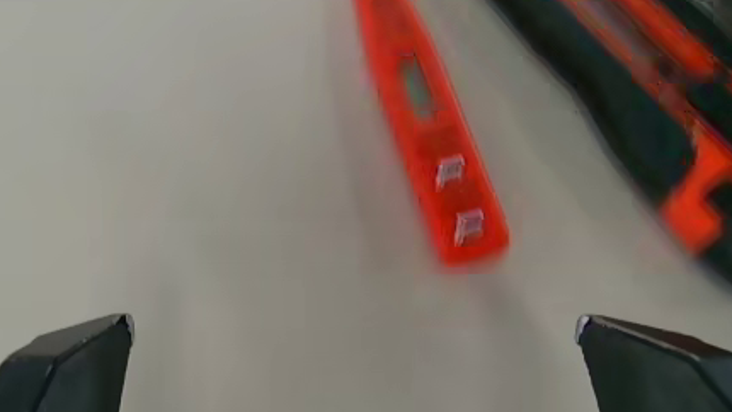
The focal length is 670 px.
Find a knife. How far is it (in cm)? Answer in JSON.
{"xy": [629, 72], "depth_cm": 16.2}
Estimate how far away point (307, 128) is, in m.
0.177
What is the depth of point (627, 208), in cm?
16.6
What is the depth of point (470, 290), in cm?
16.2
